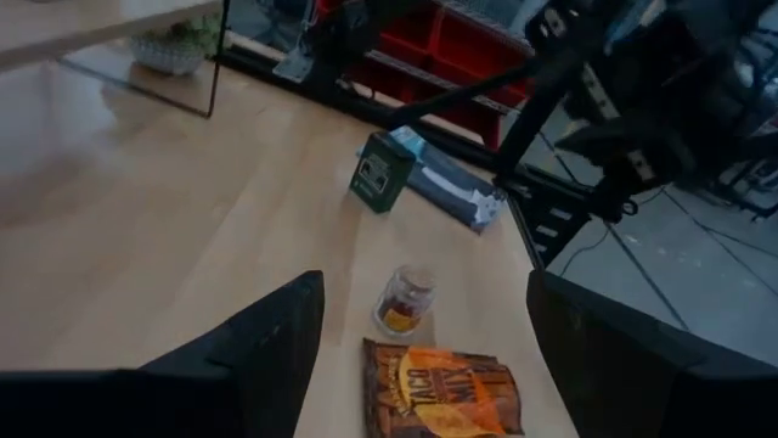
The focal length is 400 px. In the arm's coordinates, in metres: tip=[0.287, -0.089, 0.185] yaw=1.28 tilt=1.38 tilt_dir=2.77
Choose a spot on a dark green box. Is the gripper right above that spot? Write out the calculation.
Dark green box: pixel (387, 162)
Spot straight below the gripper: below the picture
Gap right in the picture: about 0.027 m
Gap up in the picture: about 0.338 m
Picture right, in the arm's axes = (cos(yaw), sin(yaw)) = (cos(1.28), sin(1.28)) = (0.287, 0.958)
Picture up, in the arm's axes = (-sin(yaw), cos(yaw)) = (-0.958, 0.287)
Move = gap right * picture right + gap up * picture up = 0.027 * (0.287, 0.958) + 0.338 * (-0.958, 0.287) = (-0.316, 0.123) m
Goal = tip + move = (0.287, -0.089) + (-0.316, 0.123) = (-0.029, 0.034) m
Distance to move = sqrt((-0.316)^2 + 0.123^2) = 0.339 m
Lined up (within 0.02 m)? 0.339 >= 0.02, so no
